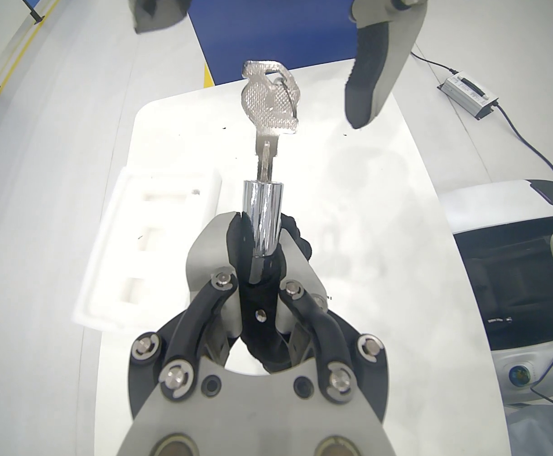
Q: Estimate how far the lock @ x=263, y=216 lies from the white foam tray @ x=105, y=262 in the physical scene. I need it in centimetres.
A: 38.8
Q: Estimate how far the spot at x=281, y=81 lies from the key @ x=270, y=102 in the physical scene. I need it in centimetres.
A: 1.1
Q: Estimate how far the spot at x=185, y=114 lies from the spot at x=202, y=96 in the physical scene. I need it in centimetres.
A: 6.5
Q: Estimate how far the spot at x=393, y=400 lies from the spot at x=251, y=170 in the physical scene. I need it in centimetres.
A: 42.8
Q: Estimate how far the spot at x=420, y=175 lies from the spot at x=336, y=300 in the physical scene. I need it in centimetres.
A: 26.8
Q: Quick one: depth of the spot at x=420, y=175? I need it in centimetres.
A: 39.5
